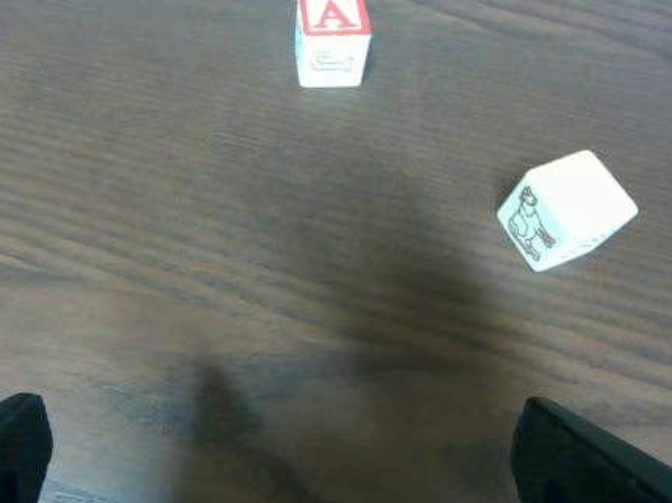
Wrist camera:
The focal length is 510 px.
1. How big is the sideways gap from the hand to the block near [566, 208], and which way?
right: 10.2 cm
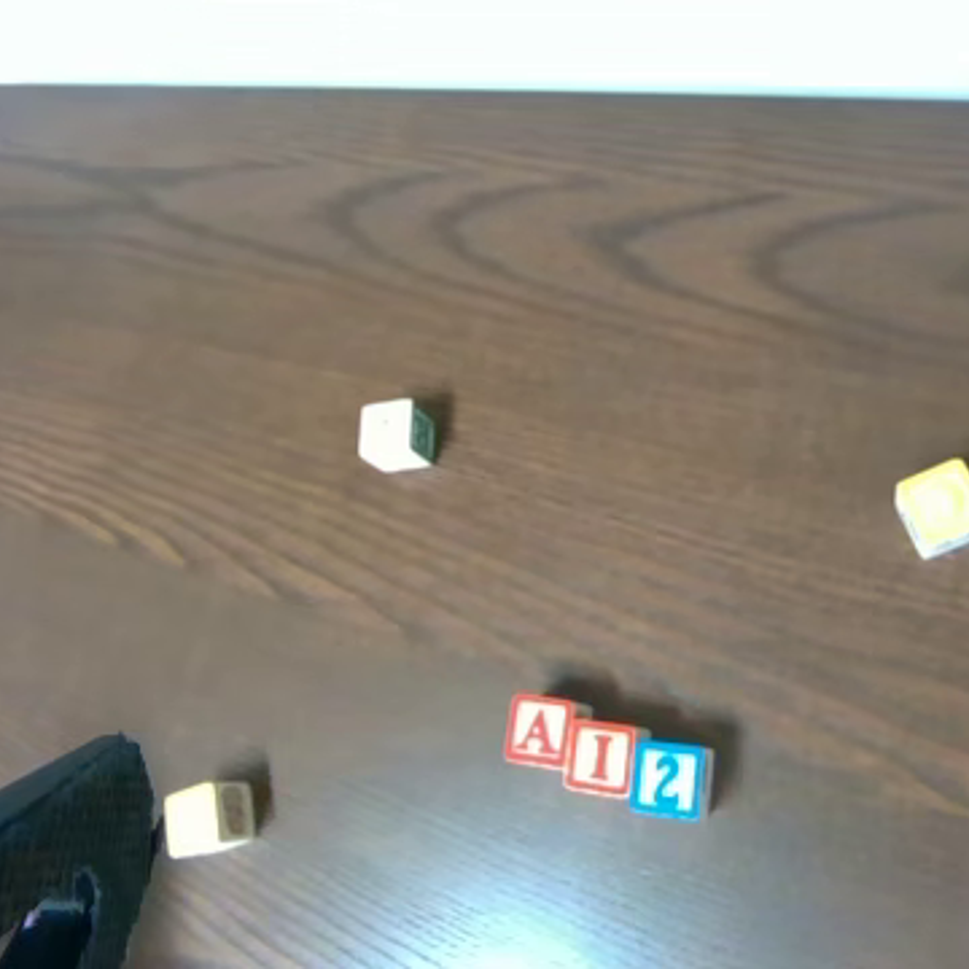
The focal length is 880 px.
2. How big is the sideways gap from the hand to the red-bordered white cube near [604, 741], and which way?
right: 1.7 cm
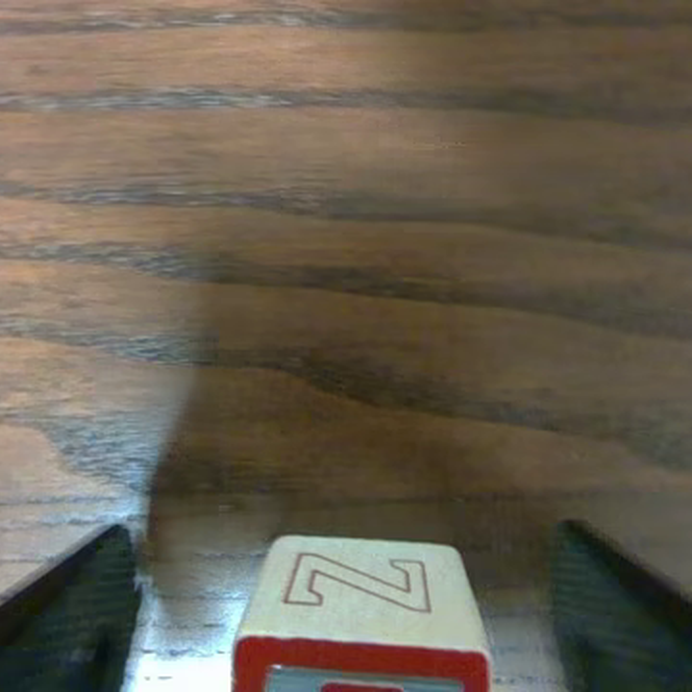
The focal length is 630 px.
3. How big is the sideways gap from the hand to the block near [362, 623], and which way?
right: 0.3 cm
